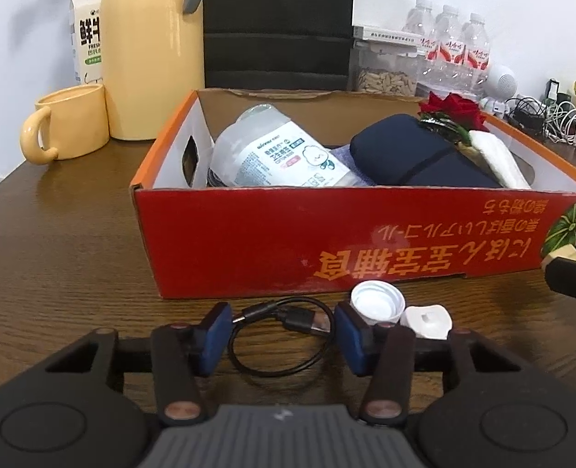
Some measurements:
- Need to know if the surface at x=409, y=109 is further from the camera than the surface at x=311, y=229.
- Yep
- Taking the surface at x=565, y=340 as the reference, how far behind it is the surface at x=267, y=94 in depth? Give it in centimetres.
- 17.4 centimetres
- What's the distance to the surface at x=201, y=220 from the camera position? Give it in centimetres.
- 15.4 centimetres
